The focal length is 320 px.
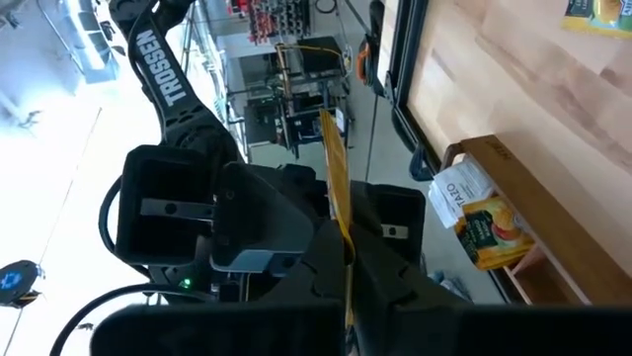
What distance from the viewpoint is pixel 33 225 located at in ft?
8.719

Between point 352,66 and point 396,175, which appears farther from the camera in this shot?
point 352,66

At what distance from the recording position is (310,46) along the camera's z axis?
4.596 m

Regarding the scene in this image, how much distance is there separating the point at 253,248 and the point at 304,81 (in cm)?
485.5

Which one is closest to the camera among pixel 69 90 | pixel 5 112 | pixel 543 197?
pixel 543 197

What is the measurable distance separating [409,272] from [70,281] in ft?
11.600

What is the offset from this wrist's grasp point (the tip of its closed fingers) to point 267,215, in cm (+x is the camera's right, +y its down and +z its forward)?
(-3.7, -0.2, 5.4)

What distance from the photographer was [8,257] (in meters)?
2.418

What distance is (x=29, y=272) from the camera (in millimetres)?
2422

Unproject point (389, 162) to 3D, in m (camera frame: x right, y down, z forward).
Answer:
(0.768, -0.199, 3.478)

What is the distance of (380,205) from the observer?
22.8cm

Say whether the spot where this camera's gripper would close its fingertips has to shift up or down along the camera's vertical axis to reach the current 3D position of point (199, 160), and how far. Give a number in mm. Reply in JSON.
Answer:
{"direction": "up", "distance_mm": 31}

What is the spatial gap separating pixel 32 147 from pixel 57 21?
139.1 centimetres

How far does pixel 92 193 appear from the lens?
3209 mm

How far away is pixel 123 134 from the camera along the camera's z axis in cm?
376.9

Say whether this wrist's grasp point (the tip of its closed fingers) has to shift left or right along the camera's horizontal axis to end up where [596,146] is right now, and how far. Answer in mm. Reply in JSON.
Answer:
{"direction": "right", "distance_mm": 243}

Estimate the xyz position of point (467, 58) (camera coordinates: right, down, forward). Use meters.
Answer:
(0.211, -0.173, 0.451)

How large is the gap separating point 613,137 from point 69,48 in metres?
4.443

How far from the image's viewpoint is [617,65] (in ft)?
0.852

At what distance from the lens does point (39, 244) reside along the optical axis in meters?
2.669

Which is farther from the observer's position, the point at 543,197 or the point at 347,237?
the point at 543,197

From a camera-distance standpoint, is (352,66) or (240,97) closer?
(352,66)

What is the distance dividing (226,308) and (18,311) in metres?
3.419

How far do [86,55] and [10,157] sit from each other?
4.700 ft

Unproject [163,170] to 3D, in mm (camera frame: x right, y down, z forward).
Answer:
(-88, -6, 181)

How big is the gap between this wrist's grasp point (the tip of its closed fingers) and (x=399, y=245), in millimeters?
128

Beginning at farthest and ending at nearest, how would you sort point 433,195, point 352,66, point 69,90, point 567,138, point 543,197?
point 352,66 → point 69,90 → point 433,195 → point 543,197 → point 567,138
